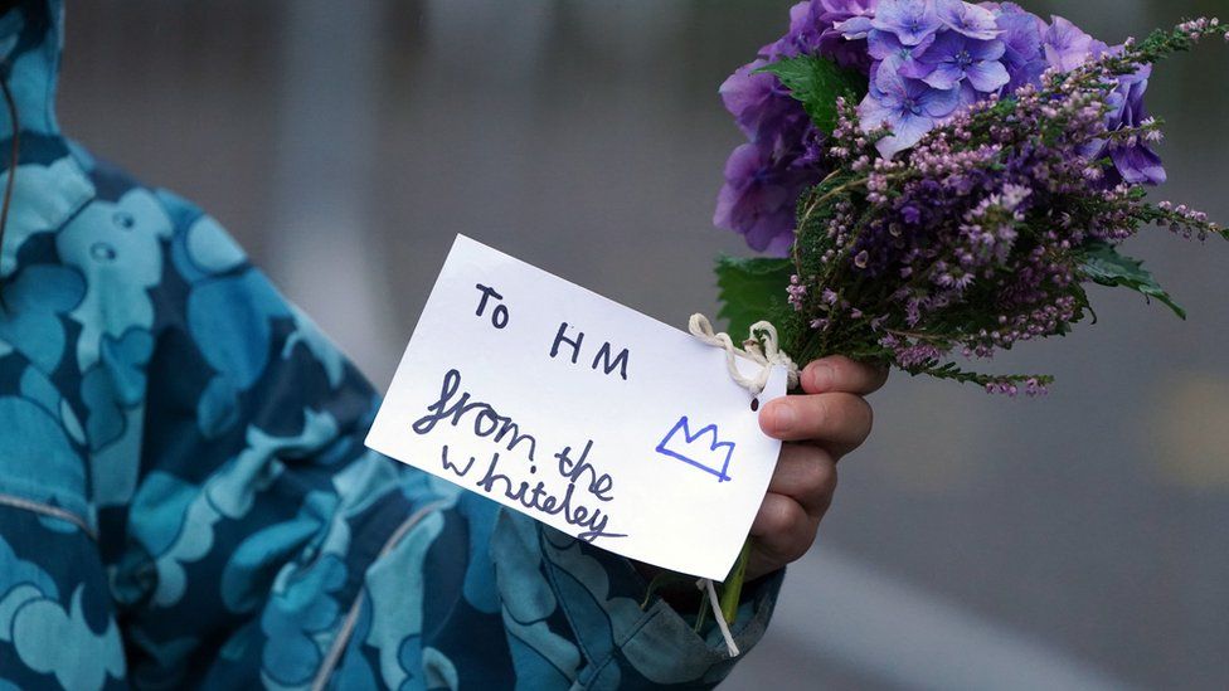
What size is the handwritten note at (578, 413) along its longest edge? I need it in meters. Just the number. 0.108
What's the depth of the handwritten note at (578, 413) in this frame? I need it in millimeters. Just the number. 547
